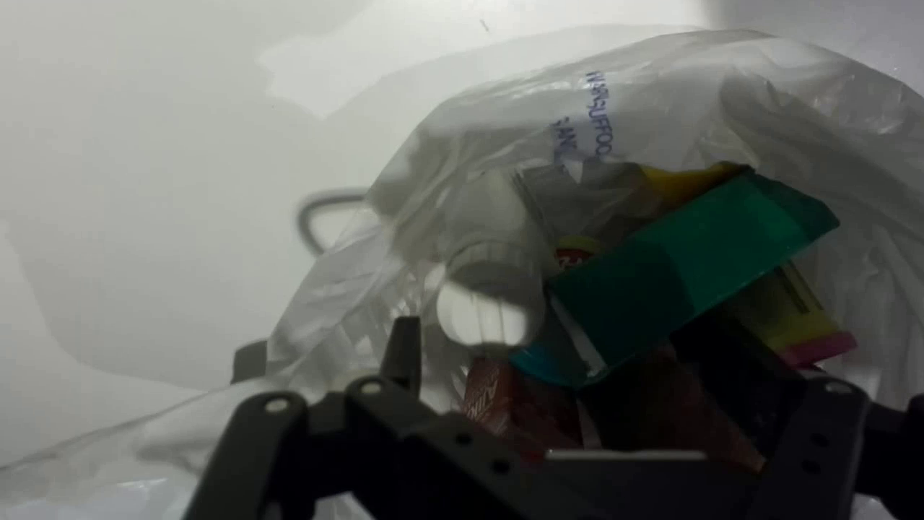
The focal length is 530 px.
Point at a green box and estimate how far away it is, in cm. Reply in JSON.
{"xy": [694, 267], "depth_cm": 18.0}
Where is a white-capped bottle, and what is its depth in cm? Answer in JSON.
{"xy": [491, 310], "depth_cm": 15.5}
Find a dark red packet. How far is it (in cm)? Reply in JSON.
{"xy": [519, 408], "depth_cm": 22.5}
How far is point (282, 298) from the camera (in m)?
0.294
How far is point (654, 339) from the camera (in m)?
0.168
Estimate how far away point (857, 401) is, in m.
0.111
